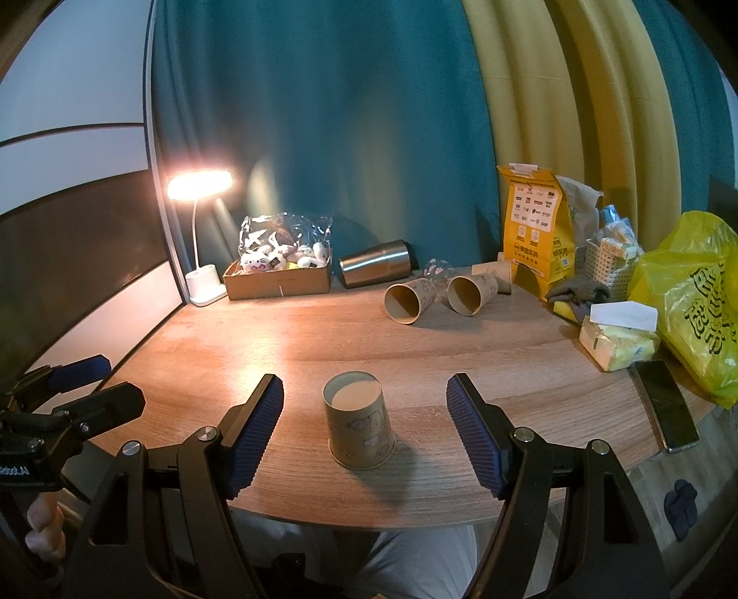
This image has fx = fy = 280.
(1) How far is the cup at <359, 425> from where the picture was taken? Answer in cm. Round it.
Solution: 23 centimetres
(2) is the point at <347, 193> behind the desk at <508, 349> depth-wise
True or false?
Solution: true
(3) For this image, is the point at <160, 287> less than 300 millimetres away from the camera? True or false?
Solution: false
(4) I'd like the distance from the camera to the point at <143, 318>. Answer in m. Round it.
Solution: 0.50 metres
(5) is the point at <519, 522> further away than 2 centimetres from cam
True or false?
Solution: true
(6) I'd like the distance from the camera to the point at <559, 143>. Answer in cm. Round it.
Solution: 50 centimetres
